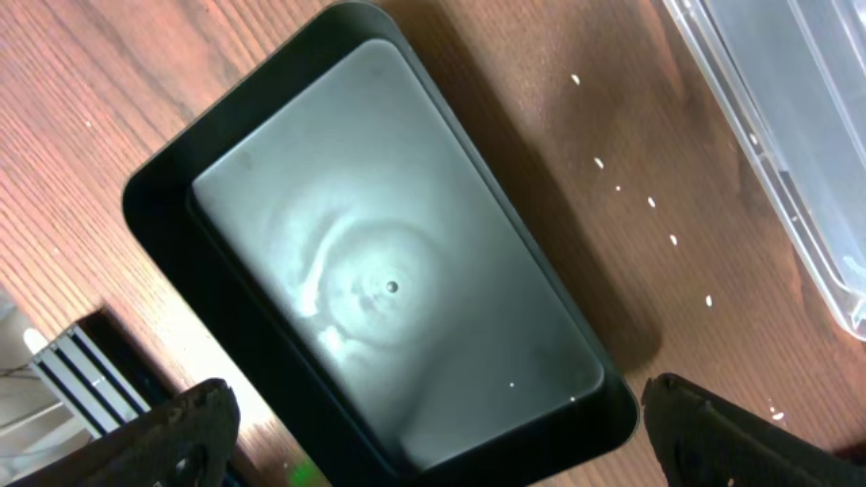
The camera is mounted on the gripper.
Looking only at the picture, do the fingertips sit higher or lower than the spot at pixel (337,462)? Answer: The fingertips are higher in the picture.
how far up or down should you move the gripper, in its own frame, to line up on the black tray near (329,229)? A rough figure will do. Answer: It's 4 centimetres down in the gripper's frame.
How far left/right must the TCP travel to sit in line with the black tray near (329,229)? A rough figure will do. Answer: Around 7 centimetres left.
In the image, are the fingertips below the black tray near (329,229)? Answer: Yes.
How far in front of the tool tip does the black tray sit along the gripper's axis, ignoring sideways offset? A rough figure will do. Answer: About 18 centimetres.
